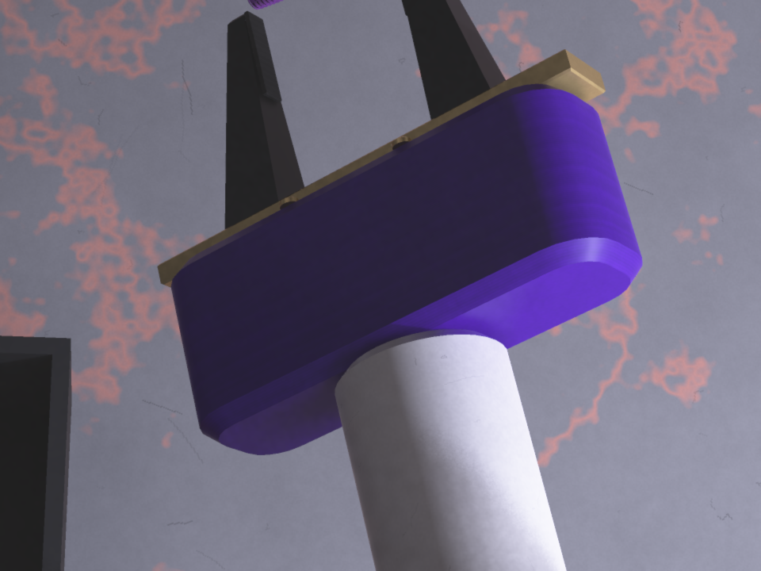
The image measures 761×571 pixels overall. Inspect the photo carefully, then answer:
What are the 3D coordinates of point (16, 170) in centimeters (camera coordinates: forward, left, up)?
(79.6, 12.7, 4.0)

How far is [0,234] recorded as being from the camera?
788 mm

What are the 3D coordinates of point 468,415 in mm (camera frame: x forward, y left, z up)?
(515, -20, -29)

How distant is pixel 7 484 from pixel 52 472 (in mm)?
75

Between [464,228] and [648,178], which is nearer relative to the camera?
[464,228]

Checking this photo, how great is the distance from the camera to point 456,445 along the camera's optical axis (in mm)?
511

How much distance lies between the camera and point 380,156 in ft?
1.814

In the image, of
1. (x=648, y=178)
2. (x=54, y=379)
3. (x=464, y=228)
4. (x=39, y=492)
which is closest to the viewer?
(x=464, y=228)

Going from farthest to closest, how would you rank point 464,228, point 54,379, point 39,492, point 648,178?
point 648,178 → point 39,492 → point 54,379 → point 464,228

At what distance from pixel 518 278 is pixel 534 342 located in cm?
28.8

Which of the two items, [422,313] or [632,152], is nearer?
[422,313]

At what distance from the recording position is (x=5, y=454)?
0.761m

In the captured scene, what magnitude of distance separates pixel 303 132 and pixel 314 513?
5.47 inches

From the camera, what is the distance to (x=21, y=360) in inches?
27.79

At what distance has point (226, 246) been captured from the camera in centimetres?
56.1

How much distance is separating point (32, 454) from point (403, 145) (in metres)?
0.267

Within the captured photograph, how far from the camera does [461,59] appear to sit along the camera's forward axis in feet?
1.801

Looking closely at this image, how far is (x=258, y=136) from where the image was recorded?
579 millimetres

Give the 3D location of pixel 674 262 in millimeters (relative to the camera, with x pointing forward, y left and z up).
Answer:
(816, -105, 8)

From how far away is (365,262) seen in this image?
0.536m

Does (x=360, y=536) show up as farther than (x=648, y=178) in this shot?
No

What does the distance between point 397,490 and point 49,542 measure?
20.1 centimetres

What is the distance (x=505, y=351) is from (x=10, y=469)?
0.904 feet
